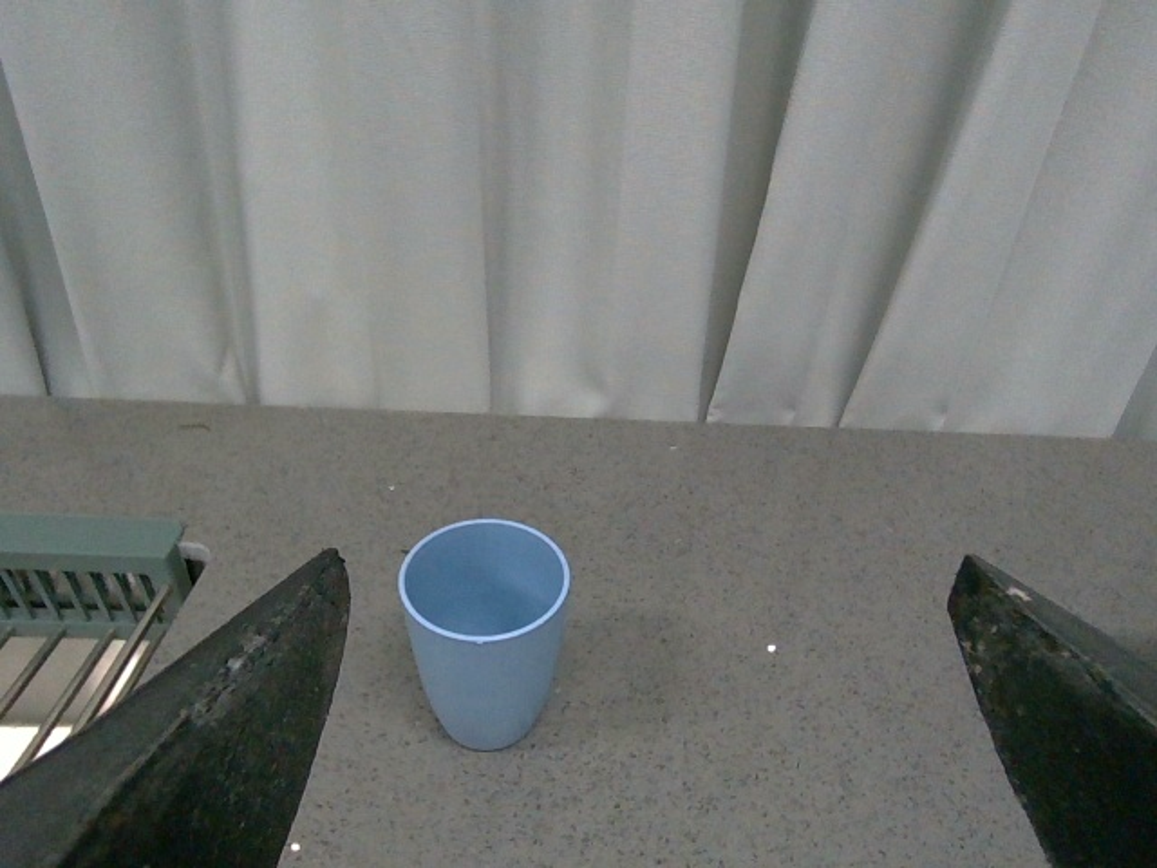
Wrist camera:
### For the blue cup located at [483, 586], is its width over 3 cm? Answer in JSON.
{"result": true}

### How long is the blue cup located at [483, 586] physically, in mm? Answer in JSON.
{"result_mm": 118}

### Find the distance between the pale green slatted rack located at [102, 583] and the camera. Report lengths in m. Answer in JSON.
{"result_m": 0.494}

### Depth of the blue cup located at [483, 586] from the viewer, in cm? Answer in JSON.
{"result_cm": 39.2}

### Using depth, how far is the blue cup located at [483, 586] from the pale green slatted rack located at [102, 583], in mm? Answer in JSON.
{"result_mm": 296}

